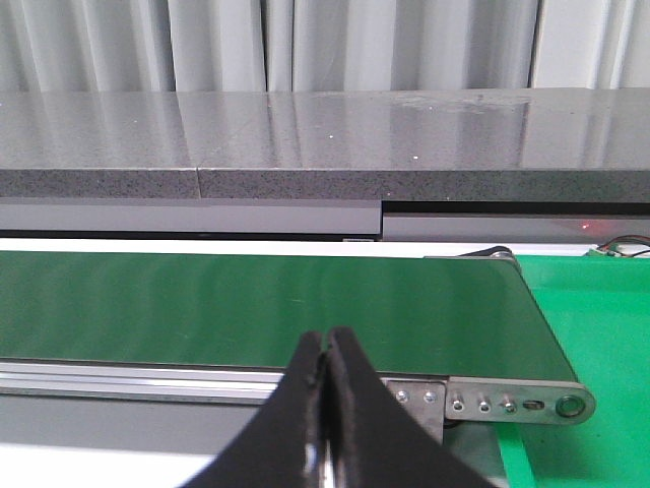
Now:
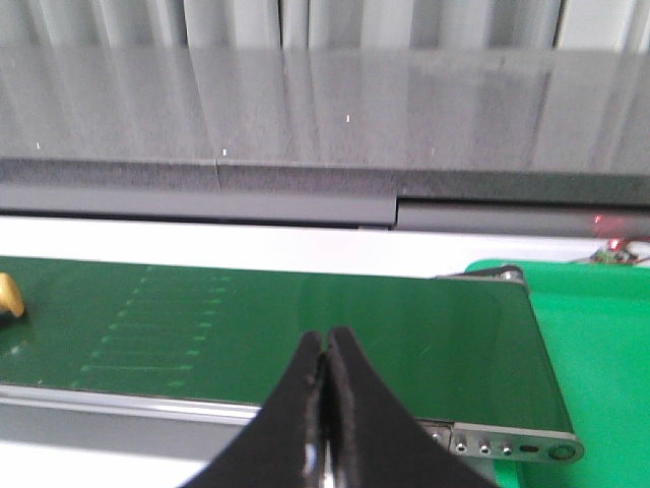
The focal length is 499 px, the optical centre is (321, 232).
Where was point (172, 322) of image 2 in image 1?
[140, 301]
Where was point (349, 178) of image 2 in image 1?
[333, 182]
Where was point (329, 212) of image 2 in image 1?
[313, 222]
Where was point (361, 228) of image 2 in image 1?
[345, 240]
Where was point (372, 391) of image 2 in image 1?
on the gripper
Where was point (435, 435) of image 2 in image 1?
[428, 394]
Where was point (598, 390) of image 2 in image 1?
[604, 371]
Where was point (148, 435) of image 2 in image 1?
[109, 428]
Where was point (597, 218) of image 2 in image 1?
[585, 219]
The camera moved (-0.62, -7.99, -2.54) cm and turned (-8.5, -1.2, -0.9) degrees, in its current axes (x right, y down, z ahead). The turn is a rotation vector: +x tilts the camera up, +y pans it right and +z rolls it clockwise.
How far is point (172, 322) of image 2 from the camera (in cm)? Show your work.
Match in image 1: (140, 301)
Lens distortion: small
Corrected for the turn = (140, 301) rotated by (8.5, 1.2, 0.9) degrees = (153, 224)
Parallax in y = 224 − 322 = -98 px
Pixels from centre = 224 − 232 = -8 px
Depth = (focal length × move down − pixels from centre × move ahead) / parallax = (499 × (-7.99) − (-8) × (-2.54)) / (-98) = (-3987.01 − 20.32) / (-98) = -4007.33 / (-98) = 40.9 cm
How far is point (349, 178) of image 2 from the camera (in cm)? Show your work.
Match in image 1: (333, 182)
Lens distortion: small
Corrected for the turn = (333, 182) rotated by (8.5, 1.2, 0.9) degrees = (345, 106)
Parallax in y = 106 − 178 = -72 px
Pixels from centre = 106 − 232 = -126 px
Depth = (focal length × move down − pixels from centre × move ahead) / parallax = (499 × (-7.99) − (-126) × (-2.54)) / (-72) = (-3987.01 − 320.04) / (-72) = -4307.05 / (-72) = 59.8 cm
